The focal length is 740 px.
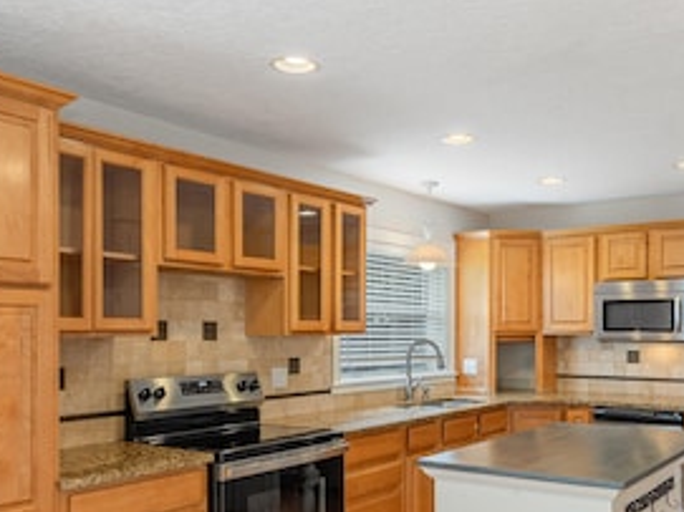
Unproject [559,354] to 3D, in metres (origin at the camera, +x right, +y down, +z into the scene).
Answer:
(1.76, 0.80, 5.79)

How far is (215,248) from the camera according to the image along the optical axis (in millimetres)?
3531

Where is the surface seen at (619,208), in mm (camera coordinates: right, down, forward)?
(2182, -365, 5678)

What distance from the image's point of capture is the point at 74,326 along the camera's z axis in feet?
9.63

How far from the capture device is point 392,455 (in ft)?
13.1

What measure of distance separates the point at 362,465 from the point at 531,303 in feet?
7.80

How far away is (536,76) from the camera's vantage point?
2983mm

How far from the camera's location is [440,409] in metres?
4.56

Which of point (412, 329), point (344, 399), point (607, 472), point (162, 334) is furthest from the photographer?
point (412, 329)

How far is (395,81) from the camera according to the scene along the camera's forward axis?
309cm

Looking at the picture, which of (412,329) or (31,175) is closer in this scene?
(31,175)

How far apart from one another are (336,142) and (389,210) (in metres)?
1.20

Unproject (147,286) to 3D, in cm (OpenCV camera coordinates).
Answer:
(-80, 14, 320)

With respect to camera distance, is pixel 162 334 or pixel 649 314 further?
pixel 649 314

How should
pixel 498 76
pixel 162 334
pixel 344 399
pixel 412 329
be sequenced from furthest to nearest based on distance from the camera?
pixel 412 329
pixel 344 399
pixel 162 334
pixel 498 76

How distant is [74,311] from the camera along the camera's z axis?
9.83 ft

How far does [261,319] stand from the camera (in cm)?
395

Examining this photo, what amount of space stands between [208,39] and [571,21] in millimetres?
1245

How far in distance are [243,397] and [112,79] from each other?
5.34 feet

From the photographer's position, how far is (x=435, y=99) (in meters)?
3.30

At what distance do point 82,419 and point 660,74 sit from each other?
278 cm

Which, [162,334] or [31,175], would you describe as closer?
[31,175]

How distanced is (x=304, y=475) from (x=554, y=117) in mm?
2049
